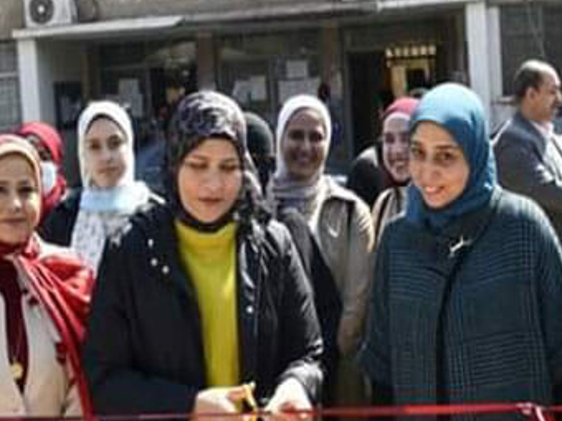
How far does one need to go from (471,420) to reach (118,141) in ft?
7.87

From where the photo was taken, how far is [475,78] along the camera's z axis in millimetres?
18879

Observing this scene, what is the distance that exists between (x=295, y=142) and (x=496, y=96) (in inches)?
590

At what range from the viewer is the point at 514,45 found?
1898 cm

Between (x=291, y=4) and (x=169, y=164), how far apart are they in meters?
16.4

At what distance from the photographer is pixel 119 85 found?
21311mm

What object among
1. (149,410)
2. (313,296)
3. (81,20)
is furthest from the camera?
(81,20)

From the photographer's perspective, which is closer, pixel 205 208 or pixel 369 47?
pixel 205 208

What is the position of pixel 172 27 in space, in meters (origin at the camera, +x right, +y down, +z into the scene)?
(-1.85, -3.14, 19.29)

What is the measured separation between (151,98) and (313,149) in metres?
16.9

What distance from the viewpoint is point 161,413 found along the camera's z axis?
2.89 metres

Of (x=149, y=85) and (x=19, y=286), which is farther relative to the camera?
(x=149, y=85)

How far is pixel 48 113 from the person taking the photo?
67.4 feet

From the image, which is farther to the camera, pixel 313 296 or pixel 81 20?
pixel 81 20

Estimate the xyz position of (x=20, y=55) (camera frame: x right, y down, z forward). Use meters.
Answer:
(-4.55, -2.72, 19.89)

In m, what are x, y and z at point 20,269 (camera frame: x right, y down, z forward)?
(-0.73, 0.16, 3.21)

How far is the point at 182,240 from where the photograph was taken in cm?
304

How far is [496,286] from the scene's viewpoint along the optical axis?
9.78ft

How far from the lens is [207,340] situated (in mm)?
3015

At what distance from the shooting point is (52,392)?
3197 mm

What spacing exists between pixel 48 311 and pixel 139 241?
367mm

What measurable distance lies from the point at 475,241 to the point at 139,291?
0.90m

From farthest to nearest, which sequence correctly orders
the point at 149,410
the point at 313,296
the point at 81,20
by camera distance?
the point at 81,20
the point at 313,296
the point at 149,410
